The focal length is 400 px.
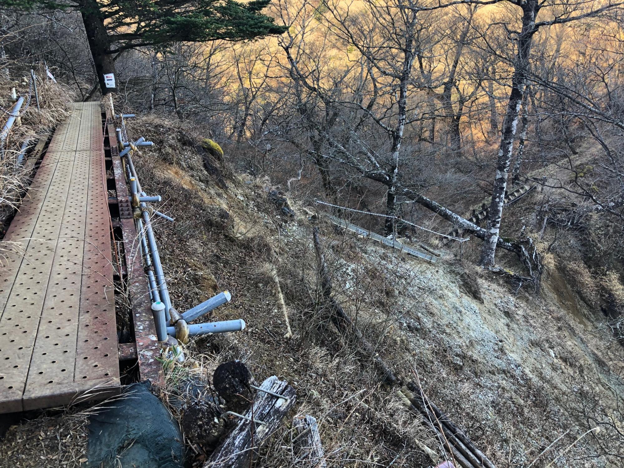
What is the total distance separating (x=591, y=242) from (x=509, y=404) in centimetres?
1207

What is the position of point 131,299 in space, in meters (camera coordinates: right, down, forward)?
(-1.45, 0.52, 3.24)

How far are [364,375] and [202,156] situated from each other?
299 inches

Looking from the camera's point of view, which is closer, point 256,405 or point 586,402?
point 256,405

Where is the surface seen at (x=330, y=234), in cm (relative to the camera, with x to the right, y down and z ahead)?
(48, 2, 1027)

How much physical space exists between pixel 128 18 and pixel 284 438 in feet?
47.8

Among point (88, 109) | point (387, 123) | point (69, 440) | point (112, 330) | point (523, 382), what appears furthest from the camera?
point (387, 123)

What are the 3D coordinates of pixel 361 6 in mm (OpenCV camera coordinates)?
(2737, -12500, 22156)

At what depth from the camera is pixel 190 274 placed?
20.6 feet

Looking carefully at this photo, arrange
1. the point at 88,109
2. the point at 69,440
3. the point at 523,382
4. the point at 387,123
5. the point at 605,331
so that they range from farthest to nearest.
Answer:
the point at 387,123, the point at 605,331, the point at 88,109, the point at 523,382, the point at 69,440

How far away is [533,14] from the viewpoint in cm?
1078

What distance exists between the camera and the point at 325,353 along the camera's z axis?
6043 millimetres

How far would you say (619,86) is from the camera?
12.7 meters

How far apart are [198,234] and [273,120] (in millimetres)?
12307

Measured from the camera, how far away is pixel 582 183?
61.2 feet

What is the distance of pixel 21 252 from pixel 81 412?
2093mm

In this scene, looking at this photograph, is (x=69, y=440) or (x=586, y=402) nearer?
(x=69, y=440)

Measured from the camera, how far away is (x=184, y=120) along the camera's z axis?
1276 centimetres

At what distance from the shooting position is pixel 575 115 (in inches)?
362

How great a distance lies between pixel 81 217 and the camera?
4.54 meters

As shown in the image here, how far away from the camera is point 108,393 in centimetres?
240

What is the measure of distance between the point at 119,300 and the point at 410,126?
23667mm

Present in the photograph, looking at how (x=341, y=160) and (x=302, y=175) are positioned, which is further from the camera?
(x=302, y=175)
